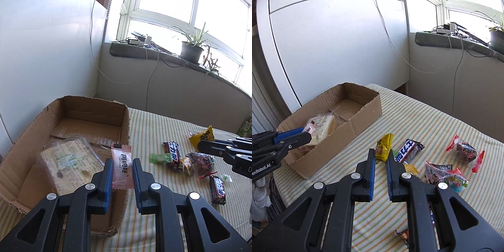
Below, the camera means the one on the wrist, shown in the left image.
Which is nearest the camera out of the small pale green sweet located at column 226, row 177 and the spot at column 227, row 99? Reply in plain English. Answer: Should be the small pale green sweet located at column 226, row 177.
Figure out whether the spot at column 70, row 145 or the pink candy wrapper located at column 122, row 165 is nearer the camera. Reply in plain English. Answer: It's the pink candy wrapper located at column 122, row 165.
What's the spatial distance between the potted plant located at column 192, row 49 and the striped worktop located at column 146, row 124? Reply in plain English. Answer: roughly 22.4 inches
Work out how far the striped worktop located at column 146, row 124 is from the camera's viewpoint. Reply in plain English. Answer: Its depth is about 13.7 inches.
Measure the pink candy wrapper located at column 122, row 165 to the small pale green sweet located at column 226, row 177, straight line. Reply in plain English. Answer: It's about 11.2 inches.
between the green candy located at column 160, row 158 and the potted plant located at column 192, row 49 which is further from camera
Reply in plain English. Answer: The potted plant is farther.
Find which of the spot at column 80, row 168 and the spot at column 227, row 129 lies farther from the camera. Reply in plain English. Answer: My answer is the spot at column 227, row 129.
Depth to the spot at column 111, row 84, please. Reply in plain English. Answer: Estimated at 27.8 inches.
